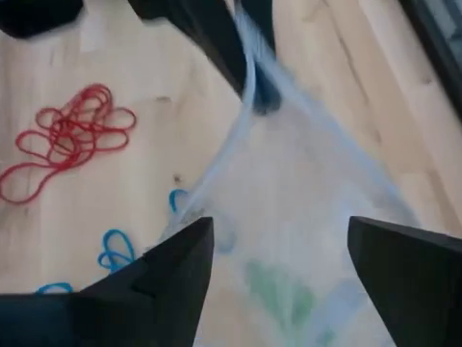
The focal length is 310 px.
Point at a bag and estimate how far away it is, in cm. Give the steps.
Location: (293, 178)
Edges: (204, 174), (411, 214)
Size in the image = sqrt((411 - 204)^2 + (214 - 174)^2) = 211 px
Real size ≈ 21.1 cm
Depth = focal length * real size / size in the image = 310 * 21.1 / 211 = 31.0 cm
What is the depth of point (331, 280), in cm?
28.4
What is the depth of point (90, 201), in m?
0.294
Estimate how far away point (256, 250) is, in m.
0.288
